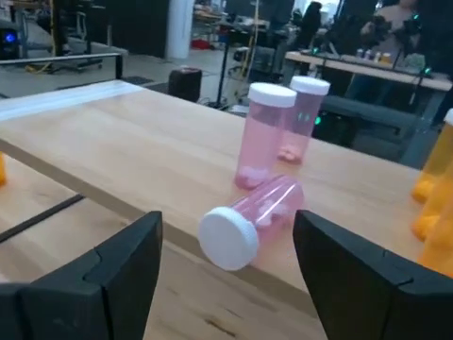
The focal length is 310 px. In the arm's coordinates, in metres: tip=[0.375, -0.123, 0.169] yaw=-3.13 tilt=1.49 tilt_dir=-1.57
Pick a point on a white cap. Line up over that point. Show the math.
White cap: at (228, 240)
Spot straight below the gripper: (220, 288)
Gap right in the picture ≈ 0.003 m
Gap up in the picture ≈ 0.015 m
Picture right, in the arm's axes = (cos(yaw), sin(yaw)) = (cos(-3.13), sin(-3.13)) = (-1.000, -0.012)
Picture up, in the arm's axes = (-sin(yaw), cos(yaw)) = (0.012, -1.000)
Move = gap right * picture right + gap up * picture up = 0.003 * (-1.000, -0.012) + 0.015 * (0.012, -1.000) = (-0.003, -0.015) m
Goal = tip + move = (0.375, -0.123) + (-0.003, -0.015) = (0.372, -0.138) m
Length of the move = sqrt((-0.003)^2 + (-0.015)^2) = 0.015 m
Already lined up (within 0.02 m)? 0.015 < 0.02, so yes
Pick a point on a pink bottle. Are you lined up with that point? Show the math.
Pink bottle: at (270, 97)
Spot straight below the gripper: (220, 288)
Gap right in the picture ≈ 0.027 m
Gap up in the picture ≈ 0.087 m
Picture right, in the arm's axes = (cos(yaw), sin(yaw)) = (cos(-3.13), sin(-3.13)) = (-1.000, -0.012)
Picture up, in the arm's axes = (-sin(yaw), cos(yaw)) = (0.012, -1.000)
Move = gap right * picture right + gap up * picture up = 0.027 * (-1.000, -0.012) + 0.087 * (0.012, -1.000) = (-0.026, -0.087) m
Goal = tip + move = (0.375, -0.123) + (-0.026, -0.087) = (0.349, -0.210) m
Length of the move = sqrt((-0.026)^2 + (-0.087)^2) = 0.091 m
Lined up (within 0.02 m)? 0.091 >= 0.02, so no
